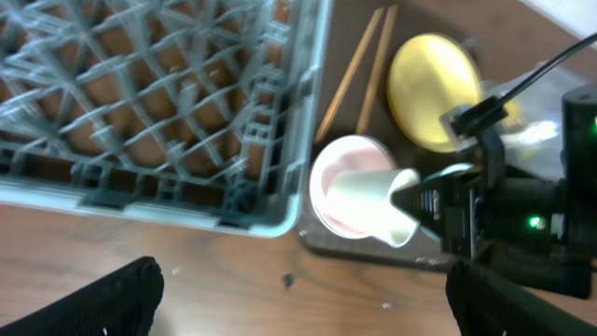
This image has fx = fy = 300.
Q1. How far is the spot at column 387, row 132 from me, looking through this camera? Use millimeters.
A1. about 442 mm

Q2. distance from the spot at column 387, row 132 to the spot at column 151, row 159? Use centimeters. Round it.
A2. about 31 cm

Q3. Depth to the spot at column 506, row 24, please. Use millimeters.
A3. about 585 mm

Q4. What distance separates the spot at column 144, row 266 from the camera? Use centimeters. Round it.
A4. about 9 cm

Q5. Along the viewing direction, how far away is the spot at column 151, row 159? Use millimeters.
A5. about 306 mm

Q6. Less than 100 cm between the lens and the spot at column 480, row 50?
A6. yep

